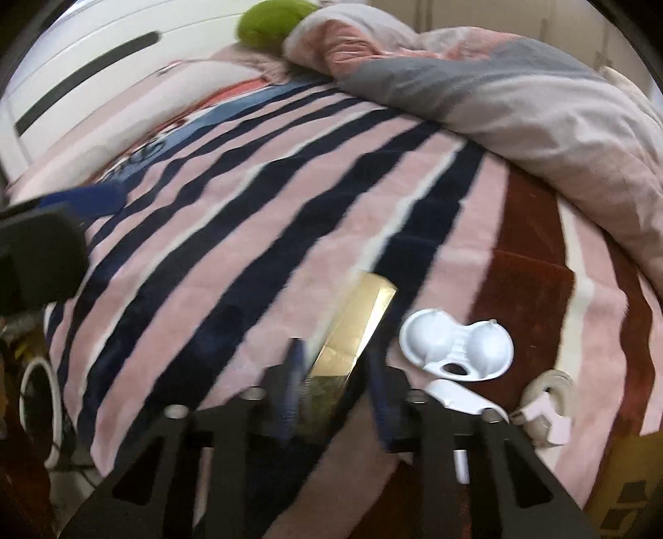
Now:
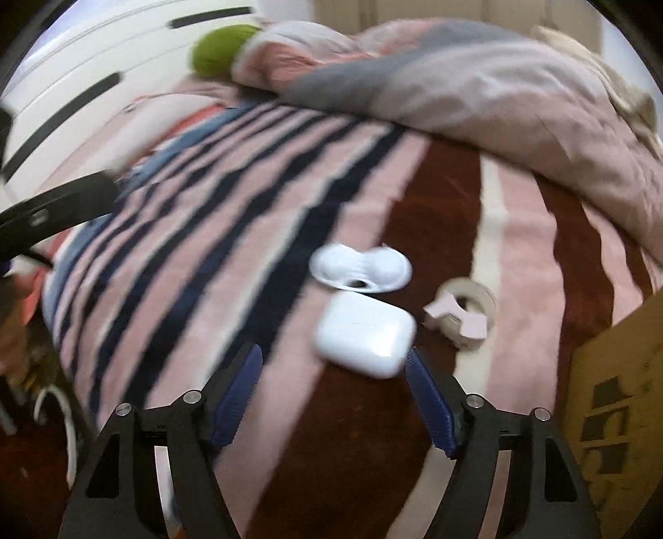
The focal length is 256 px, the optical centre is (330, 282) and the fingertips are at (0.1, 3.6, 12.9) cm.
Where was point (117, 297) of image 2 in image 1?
[119, 307]
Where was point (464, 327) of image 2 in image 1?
[552, 432]
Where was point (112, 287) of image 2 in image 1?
[113, 291]
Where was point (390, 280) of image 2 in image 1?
[492, 368]
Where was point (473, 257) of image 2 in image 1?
[560, 339]
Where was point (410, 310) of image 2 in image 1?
[501, 403]
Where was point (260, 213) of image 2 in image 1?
[325, 234]
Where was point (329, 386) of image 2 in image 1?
[404, 488]
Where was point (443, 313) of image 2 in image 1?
[537, 415]
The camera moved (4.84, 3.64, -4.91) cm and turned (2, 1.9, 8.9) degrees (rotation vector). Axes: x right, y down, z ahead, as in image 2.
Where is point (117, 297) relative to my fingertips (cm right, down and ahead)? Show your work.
Match in image 1: (119, 307)
Lens distortion: too large to triangulate
Depth ≈ 18.8 cm
Right of the camera ≈ -21.1 cm
Down from the camera ≈ 1.5 cm
Offset = (right, down, depth) − fingertips = (-21.1, 1.5, 18.8) − (0.1, 3.6, 12.9) = (-21.2, -2.1, 5.9) cm
Between the fingers? no
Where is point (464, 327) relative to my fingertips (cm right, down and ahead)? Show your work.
Match in image 1: (552, 432)
Lens distortion: too large to triangulate
Depth ≈ 12.8 cm
Right of the camera ≈ 7.5 cm
Down from the camera ≈ 2.5 cm
Offset = (right, down, depth) − fingertips = (7.5, 2.5, 12.8) − (0.1, 3.6, 12.9) = (7.4, -1.1, -0.1) cm
Between the fingers? no
